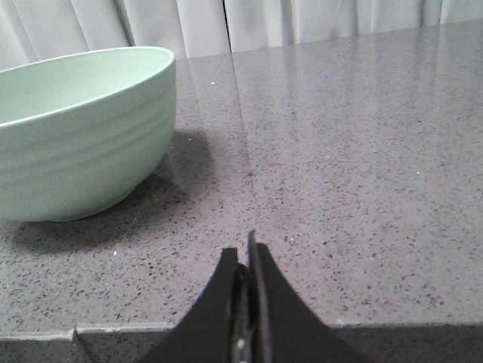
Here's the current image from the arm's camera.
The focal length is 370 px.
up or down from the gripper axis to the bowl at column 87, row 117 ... up
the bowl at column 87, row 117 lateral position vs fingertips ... left by 3.5 inches
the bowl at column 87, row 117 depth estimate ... 8.3 inches
